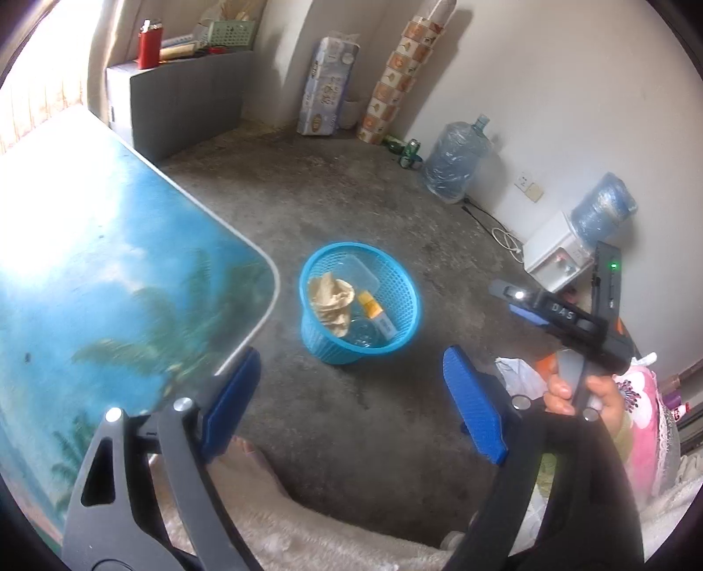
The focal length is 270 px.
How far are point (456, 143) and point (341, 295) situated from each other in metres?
1.05

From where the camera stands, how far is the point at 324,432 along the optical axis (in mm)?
555

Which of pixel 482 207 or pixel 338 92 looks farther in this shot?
pixel 482 207

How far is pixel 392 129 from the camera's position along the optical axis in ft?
4.75

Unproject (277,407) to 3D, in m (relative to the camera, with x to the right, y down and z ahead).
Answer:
(-0.174, 0.288, 0.552)

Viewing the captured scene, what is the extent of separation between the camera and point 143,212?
0.536 feet

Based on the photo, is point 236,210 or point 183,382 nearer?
point 183,382

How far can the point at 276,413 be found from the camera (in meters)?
0.54

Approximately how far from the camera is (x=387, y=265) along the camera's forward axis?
2.033 ft

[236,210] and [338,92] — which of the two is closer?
[236,210]

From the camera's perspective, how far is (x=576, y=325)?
0.557 feet

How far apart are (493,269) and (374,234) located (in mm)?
620

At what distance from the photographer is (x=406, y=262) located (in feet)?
3.12

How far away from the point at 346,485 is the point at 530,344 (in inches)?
36.79

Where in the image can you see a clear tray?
[362, 272]

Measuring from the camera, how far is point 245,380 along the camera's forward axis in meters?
0.09

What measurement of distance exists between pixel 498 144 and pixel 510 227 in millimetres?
520

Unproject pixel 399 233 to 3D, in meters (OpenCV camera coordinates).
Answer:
(0.176, -0.185, 1.032)

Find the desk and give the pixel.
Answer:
(110, 272)
